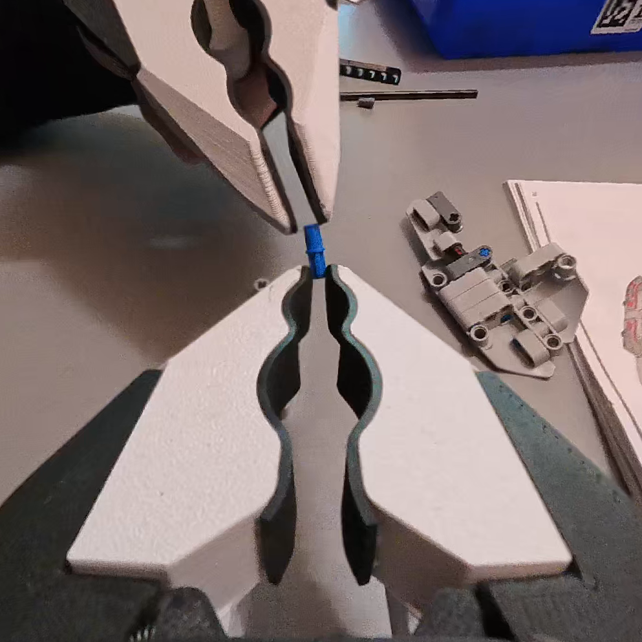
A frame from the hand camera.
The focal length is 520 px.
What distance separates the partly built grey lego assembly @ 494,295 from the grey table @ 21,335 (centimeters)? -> 19.9cm
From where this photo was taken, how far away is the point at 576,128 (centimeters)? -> 32.9cm
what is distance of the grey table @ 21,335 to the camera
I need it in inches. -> 8.5in
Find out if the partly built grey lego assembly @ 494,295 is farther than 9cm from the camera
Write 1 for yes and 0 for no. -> 1
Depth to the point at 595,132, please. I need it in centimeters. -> 32.7cm
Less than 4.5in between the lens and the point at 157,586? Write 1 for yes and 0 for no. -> 1
